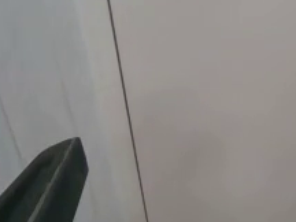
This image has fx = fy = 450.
Q1. distance from camera to the closed door at [277, 96]?
A1. Approximately 518 mm.

Q2. How far into the scene is the surface at [277, 49], counting from the camera?
A2. Approximately 491 mm.

Q3. Estimate how far from the lens the surface at [228, 56] is.
A3. Approximately 502 mm.

Q4. From the camera, how far is the surface at [219, 117]?
A4. Approximately 539 mm.

